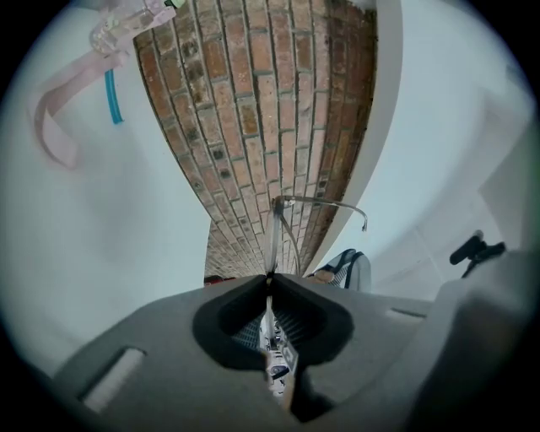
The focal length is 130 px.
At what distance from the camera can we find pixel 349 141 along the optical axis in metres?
0.431

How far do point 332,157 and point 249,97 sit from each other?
1.266ft

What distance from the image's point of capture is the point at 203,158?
38.3 cm

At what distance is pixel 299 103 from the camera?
31.3cm

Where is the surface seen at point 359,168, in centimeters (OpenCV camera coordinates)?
(38.3, -20.0, 46.8)

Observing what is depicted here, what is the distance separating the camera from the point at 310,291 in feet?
0.232

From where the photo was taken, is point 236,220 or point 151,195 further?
point 236,220

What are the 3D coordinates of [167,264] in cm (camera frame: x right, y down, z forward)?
(-27.2, 13.3, 27.2)

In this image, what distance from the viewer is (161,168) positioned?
0.956ft

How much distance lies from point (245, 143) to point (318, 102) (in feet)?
0.892

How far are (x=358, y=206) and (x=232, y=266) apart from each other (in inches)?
42.76

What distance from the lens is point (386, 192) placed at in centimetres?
47.9

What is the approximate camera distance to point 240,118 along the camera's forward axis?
32.0 centimetres

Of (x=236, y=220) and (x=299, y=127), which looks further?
(x=236, y=220)

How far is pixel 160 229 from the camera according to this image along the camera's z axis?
274mm

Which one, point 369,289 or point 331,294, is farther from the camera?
point 369,289

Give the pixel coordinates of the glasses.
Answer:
(325, 202)

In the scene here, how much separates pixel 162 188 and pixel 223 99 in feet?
0.989
